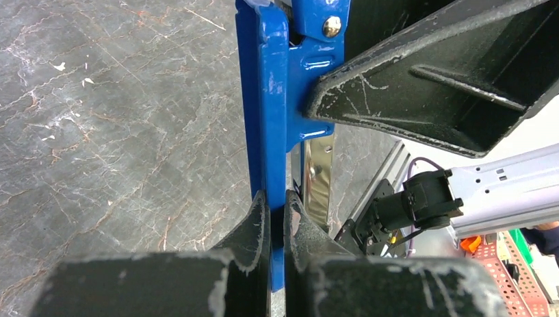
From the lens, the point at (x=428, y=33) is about 8.9 centimeters away.
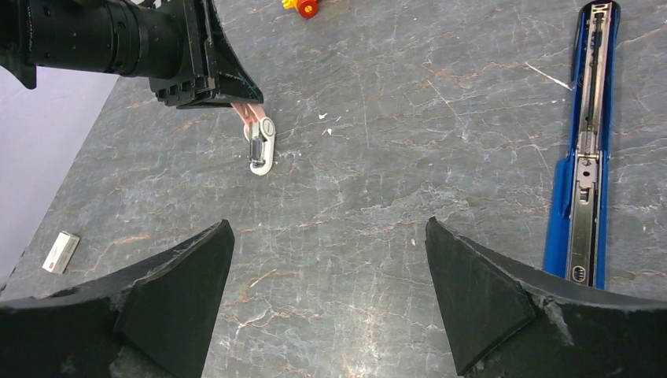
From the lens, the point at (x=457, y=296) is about 11.2 centimeters away.
